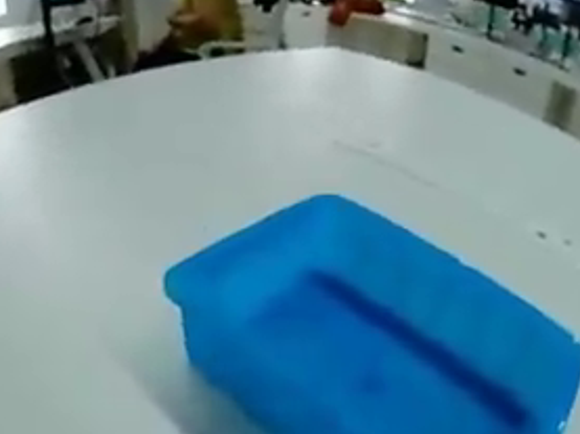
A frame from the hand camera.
Of the two, the blue container near 377,361 and the spot at 304,281, the farther is the spot at 304,281.
From the spot at 568,254 to the blue container near 377,361 it is 260 millimeters.
The segment joining the spot at 560,351 and the spot at 310,45 has a length of 3040 millimeters.
